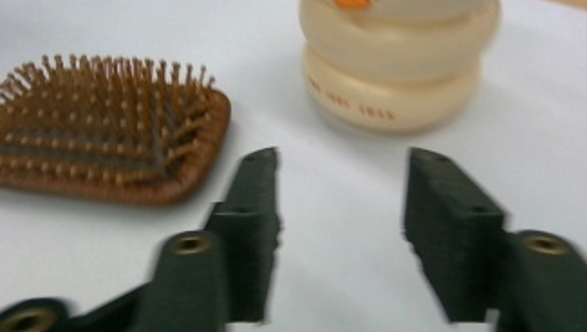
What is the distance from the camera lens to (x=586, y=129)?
0.207 meters

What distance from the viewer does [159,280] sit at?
0.062m

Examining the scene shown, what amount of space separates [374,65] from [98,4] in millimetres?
275

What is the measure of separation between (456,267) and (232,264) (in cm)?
4.3

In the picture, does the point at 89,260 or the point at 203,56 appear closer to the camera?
the point at 89,260

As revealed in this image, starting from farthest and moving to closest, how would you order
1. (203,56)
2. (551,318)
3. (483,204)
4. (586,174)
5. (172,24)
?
(172,24)
(203,56)
(586,174)
(483,204)
(551,318)

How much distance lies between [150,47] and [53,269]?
0.173m

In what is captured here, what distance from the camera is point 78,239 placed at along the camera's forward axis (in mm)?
182

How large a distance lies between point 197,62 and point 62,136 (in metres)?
0.110

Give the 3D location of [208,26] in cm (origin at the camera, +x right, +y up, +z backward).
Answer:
(-6.5, 10.8, -30.1)

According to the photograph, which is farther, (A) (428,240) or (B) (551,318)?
(A) (428,240)

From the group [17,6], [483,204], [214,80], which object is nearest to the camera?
[483,204]

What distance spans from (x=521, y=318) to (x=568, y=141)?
7.18 inches

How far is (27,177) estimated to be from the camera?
7.27 inches

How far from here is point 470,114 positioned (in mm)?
220

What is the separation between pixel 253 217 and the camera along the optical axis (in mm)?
75

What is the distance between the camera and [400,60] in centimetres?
17.3

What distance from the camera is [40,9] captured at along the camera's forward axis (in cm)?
33.5

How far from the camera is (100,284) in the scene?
167 millimetres

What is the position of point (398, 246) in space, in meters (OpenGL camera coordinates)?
(0.045, -0.035, -0.169)

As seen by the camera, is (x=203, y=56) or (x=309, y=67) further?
(x=203, y=56)

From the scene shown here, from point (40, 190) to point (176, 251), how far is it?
0.497ft

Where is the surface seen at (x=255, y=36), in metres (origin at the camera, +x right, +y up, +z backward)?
(-0.028, 0.095, -0.287)
